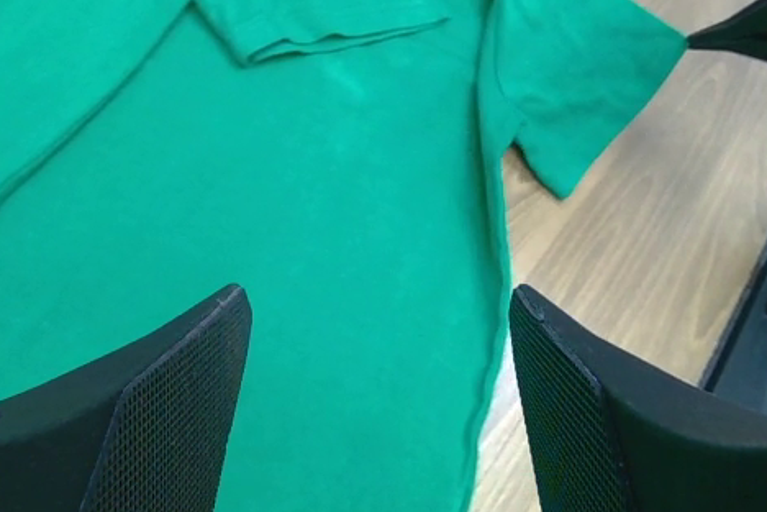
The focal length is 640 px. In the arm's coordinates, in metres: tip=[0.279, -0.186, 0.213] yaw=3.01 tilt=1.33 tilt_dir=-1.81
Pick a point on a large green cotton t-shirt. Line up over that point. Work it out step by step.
Large green cotton t-shirt: pixel (254, 53)
Going straight down, the gripper lands at: (236, 414)
Gap right in the picture: about -0.014 m, after correcting for the viewing angle (in raw pixels, the point is right of the landing spot)
Gap up in the picture: about 0.203 m
Picture right, in the arm's axes = (cos(yaw), sin(yaw)) = (cos(3.01), sin(3.01)) = (-0.991, 0.131)
Picture up, in the arm's axes = (-sin(yaw), cos(yaw)) = (-0.131, -0.991)
Move = gap right * picture right + gap up * picture up = -0.014 * (-0.991, 0.131) + 0.203 * (-0.131, -0.991) = (-0.013, -0.203) m
Target = tip + move = (0.279, -0.186) + (-0.013, -0.203) = (0.266, -0.389) m
Distance to move = sqrt((-0.013)^2 + (-0.203)^2) = 0.203 m
Lined up already (within 0.02 m)? 0.203 >= 0.02, so no
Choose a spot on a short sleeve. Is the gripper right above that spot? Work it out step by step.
Short sleeve: pixel (582, 58)
Going straight down, the gripper lands at: (236, 414)
Gap right in the picture: about 0.231 m
Gap up in the picture: about 0.273 m
Picture right, in the arm's axes = (cos(yaw), sin(yaw)) = (cos(3.01), sin(3.01)) = (-0.991, 0.131)
Picture up, in the arm's axes = (-sin(yaw), cos(yaw)) = (-0.131, -0.991)
Move = gap right * picture right + gap up * picture up = 0.231 * (-0.991, 0.131) + 0.273 * (-0.131, -0.991) = (-0.265, -0.240) m
Target = tip + move = (0.279, -0.186) + (-0.265, -0.240) = (0.014, -0.426) m
Distance to move = sqrt((-0.265)^2 + (-0.240)^2) = 0.358 m
Lined up (within 0.02 m)? 0.358 >= 0.02, so no
